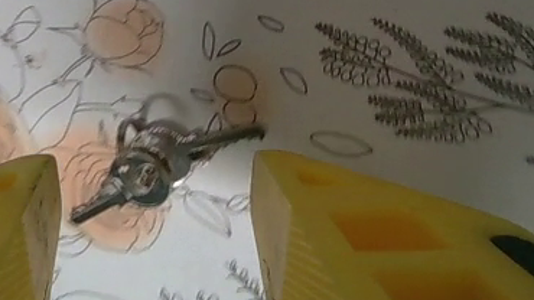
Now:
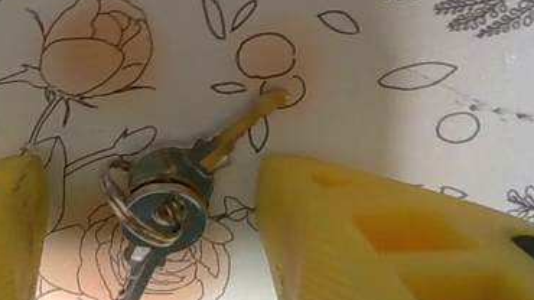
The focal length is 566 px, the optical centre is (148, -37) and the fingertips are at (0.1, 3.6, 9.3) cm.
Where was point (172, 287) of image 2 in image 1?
[116, 225]
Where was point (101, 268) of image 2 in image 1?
[75, 187]
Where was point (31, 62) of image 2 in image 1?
[80, 24]
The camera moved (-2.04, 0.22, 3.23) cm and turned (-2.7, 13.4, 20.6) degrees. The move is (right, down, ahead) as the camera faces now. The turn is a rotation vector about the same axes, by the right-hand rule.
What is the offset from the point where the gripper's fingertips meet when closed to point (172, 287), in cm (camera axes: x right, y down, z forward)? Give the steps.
Same point in image 1: (116, 225)
Lens distortion: small
With the camera's turn undone = (116, 225) rotated by (2.7, -13.4, -20.6) degrees = (76, 217)
Parallax in x = 76 - 172 = -96 px
Pixels from centre = 76 - 148 = -72 px
Depth = (focal length * move right - pixels from centre * move ahead) / parallax = (566 * (-2.04) - (-72) * 3.23) / (-96) = (-1154.64 - (-232.56)) / (-96) = -922.08 / (-96) = 9.6 cm
Right of the camera = (x - centre x) * depth / focal length = (172 - 148) * 9.6 / 566 = 0.4 cm
Down from the camera = (y - centre y) * depth / focal length = (287 - (-37)) * 9.6 / 566 = 5.5 cm
Offset = (right, down, depth) - fingertips = (0.4, 5.5, 9.6) - (0.1, 3.6, 9.3) = (0.3, 1.9, 0.3) cm
Would the fingertips close on that exact spot? no
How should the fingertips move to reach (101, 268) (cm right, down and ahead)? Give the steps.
Same point in image 1: (75, 187)
Lens distortion: small
With the camera's turn undone = (75, 187) rotated by (2.7, -13.4, -20.6) degrees = (23, 201)
Parallax in x = 23 - 101 = -78 px
Pixels from centre = 23 - 148 = -125 px
Depth = (focal length * move right - pixels from centre * move ahead) / parallax = (566 * (-2.04) - (-125) * 3.23) / (-78) = (-1154.64 - (-403.75)) / (-78) = -750.89 / (-78) = 9.6 cm
Right of the camera = (x - centre x) * depth / focal length = (101 - 148) * 9.6 / 566 = -0.8 cm
Down from the camera = (y - centre y) * depth / focal length = (268 - (-37)) * 9.6 / 566 = 5.2 cm
Offset = (right, down, depth) - fingertips = (-0.8, 5.2, 9.6) - (0.1, 3.6, 9.3) = (-0.9, 1.6, 0.3) cm
Would the fingertips close on that exact spot? maybe
